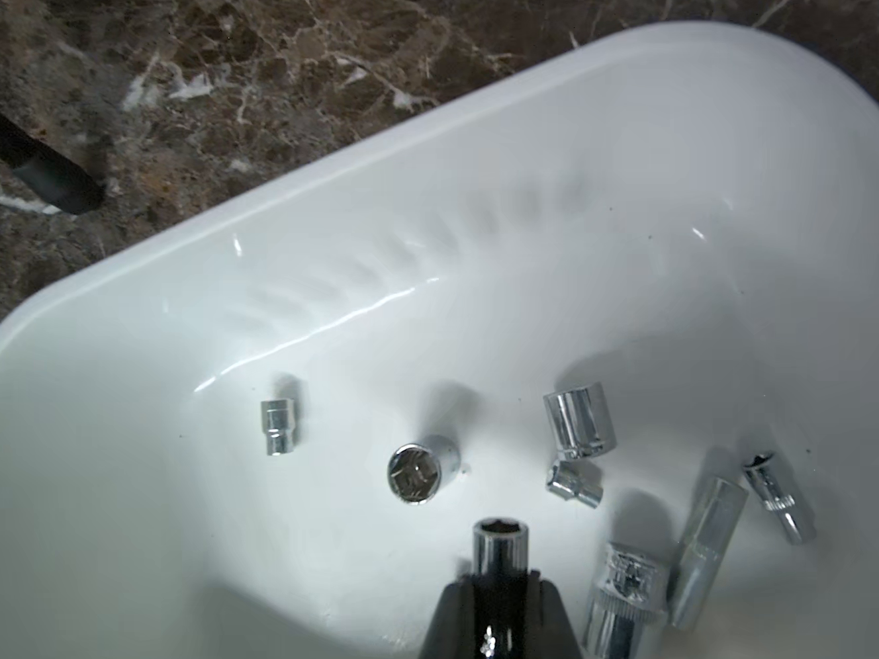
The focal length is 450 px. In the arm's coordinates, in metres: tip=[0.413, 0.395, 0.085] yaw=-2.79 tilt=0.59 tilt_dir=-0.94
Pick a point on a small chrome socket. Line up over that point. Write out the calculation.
Small chrome socket: at (500, 552)
Spot straight below the gripper: (496, 597)
Offset right in the picture ≈ 0.002 m
Offset up in the picture ≈ 0.011 m
Picture right, in the arm's axes = (cos(yaw), sin(yaw)) = (cos(-2.79), sin(-2.79)) = (-0.939, -0.344)
Picture up, in the arm's axes = (-sin(yaw), cos(yaw)) = (0.344, -0.939)
Move = offset right × picture right + offset up × picture up = 0.002 × (-0.939, -0.344) + 0.011 × (0.344, -0.939) = (0.002, -0.011) m
New position = tip + move = (0.413, 0.395) + (0.002, -0.011) = (0.415, 0.384) m
Length of the move = √(0.002² + (-0.011)²) = 0.011 m
Lined up to begin with (within 0.02 m)? 0.011 < 0.02, so yes
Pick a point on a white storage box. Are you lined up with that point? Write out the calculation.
White storage box: at (551, 212)
Spot straight below the gripper: (496, 597)
Offset right in the picture ≈ 0.010 m
Offset up in the picture ≈ 0.097 m
Picture right, in the arm's axes = (cos(yaw), sin(yaw)) = (cos(-2.79), sin(-2.79)) = (-0.939, -0.344)
Picture up, in the arm's axes = (-sin(yaw), cos(yaw)) = (0.344, -0.939)
Move = offset right × picture right + offset up × picture up = 0.010 × (-0.939, -0.344) + 0.097 × (0.344, -0.939) = (0.024, -0.095) m
New position = tip + move = (0.413, 0.395) + (0.024, -0.095) = (0.437, 0.300) m
Length of the move = √(0.024² + (-0.095)²) = 0.098 m
Lined up (within 0.02 m)? 0.098 ≥ 0.02, so no
